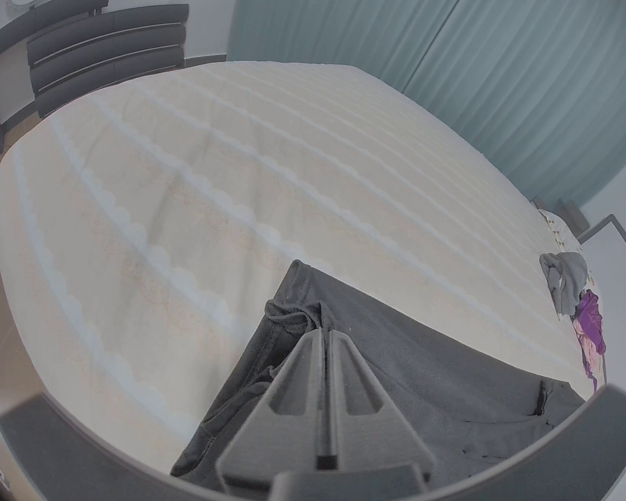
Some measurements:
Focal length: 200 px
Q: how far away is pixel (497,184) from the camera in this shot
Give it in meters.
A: 0.614 meters
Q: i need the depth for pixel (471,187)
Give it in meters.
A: 0.435 meters
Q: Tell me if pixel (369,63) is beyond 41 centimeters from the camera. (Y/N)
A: Y
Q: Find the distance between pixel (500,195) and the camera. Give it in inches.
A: 21.3 inches
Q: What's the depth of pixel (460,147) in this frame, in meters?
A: 0.666 meters
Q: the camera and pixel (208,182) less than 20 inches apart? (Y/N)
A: Y
